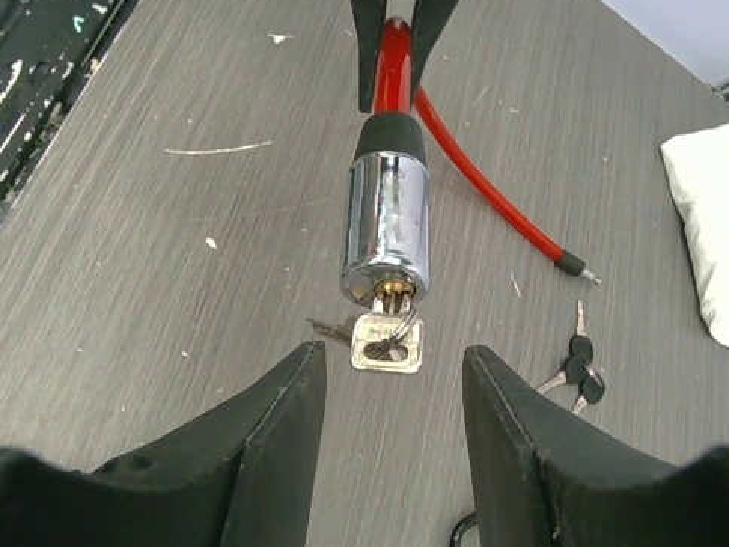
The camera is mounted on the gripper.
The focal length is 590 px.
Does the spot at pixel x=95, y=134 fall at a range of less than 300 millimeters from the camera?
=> no
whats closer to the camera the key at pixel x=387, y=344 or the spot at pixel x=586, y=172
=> key at pixel x=387, y=344
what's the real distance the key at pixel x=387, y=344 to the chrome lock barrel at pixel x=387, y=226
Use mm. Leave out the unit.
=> 32
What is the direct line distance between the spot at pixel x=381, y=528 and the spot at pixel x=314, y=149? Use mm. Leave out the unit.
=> 292
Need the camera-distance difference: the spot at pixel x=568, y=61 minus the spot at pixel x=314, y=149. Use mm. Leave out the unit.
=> 180
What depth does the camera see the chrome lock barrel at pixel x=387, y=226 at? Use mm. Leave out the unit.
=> 158
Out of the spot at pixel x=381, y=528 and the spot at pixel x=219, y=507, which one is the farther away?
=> spot at pixel x=381, y=528
